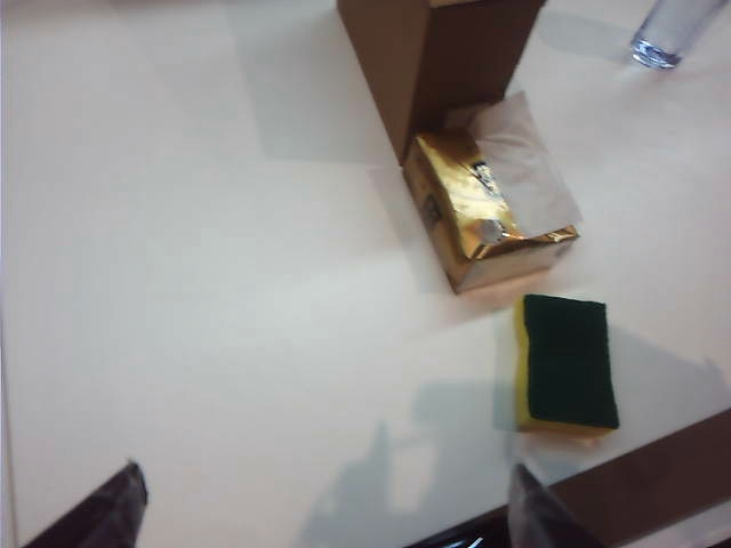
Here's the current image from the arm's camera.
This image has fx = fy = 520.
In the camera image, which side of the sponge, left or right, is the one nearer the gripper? left
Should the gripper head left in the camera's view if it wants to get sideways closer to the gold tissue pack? no
